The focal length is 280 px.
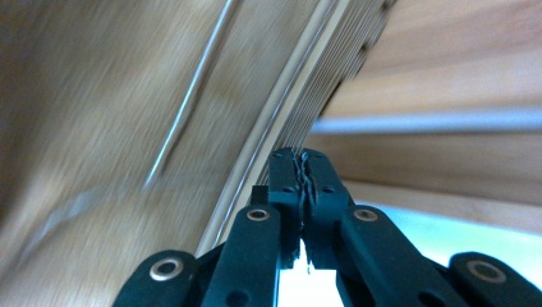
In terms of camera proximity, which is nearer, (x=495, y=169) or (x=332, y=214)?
(x=332, y=214)

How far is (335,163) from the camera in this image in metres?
0.338

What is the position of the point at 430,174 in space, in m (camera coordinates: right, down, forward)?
(0.150, 0.020, 0.260)

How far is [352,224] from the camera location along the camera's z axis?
0.227 ft

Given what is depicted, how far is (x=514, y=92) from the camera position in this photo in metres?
0.076

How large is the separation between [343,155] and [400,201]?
0.291 ft

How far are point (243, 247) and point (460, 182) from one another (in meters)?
0.248

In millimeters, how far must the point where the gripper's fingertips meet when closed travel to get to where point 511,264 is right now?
204

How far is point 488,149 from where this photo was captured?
0.773 ft

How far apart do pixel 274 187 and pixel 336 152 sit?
0.889 feet

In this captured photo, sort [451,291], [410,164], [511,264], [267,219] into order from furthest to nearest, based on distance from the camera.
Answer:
[410,164] > [511,264] > [267,219] > [451,291]

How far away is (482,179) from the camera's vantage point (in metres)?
0.230

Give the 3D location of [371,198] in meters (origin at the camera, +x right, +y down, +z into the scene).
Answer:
(0.105, 0.048, 0.288)

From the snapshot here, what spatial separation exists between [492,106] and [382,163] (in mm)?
226

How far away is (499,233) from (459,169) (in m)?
0.058

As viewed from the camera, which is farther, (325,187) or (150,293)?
(325,187)

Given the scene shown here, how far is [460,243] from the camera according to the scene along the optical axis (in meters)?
0.227

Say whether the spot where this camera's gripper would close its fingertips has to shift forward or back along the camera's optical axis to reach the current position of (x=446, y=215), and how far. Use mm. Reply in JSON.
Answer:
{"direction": "forward", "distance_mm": 126}

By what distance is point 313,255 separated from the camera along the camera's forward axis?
0.082 metres

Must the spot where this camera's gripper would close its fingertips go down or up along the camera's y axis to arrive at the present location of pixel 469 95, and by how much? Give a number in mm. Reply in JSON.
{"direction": "up", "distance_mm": 24}

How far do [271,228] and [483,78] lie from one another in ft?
0.255

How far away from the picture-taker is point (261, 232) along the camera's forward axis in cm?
6.6

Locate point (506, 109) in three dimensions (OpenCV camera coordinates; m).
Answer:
(0.066, -0.012, 0.077)

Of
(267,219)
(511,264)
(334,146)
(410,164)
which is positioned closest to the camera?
(267,219)

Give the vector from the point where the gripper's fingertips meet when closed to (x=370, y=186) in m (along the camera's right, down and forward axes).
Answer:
(0.097, 0.028, 0.182)

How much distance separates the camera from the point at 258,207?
0.076 metres

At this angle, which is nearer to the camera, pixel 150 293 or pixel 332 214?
pixel 150 293
